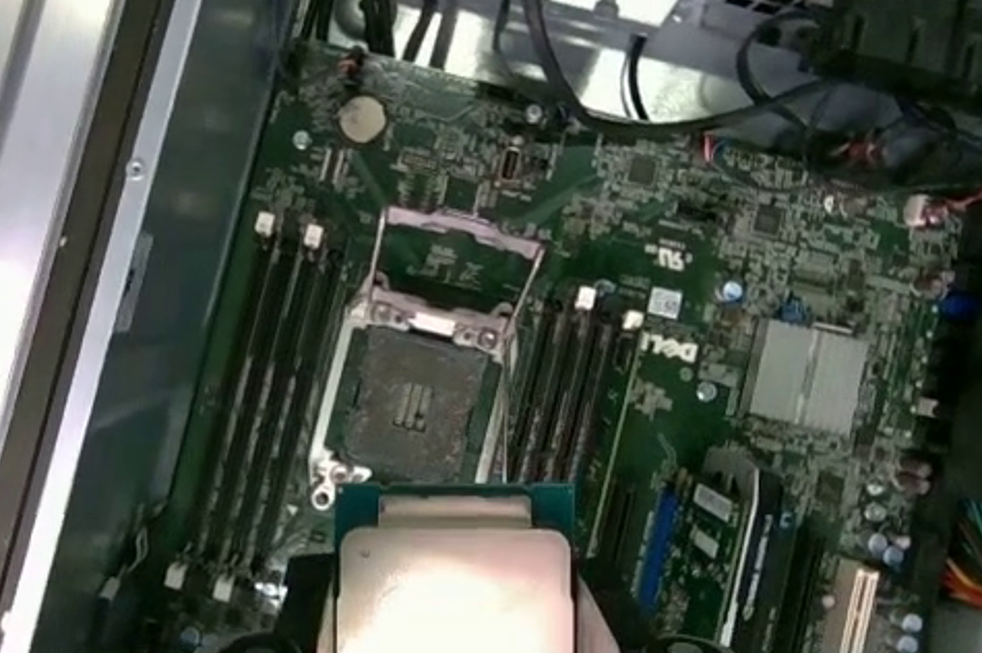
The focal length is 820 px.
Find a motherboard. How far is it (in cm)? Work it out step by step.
Location: (478, 292)
Endpoints: (211, 343), (920, 399)
Span in the image = √((920 − 211)² + (399 − 343)²) = 711 px
Real span ≈ 30.5 cm
Depth = focal length × real span / span in the image = 820 × 30.5 / 711 = 35.2 cm
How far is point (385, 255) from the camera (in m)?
0.353
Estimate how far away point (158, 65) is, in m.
0.205
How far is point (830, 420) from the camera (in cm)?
34.3
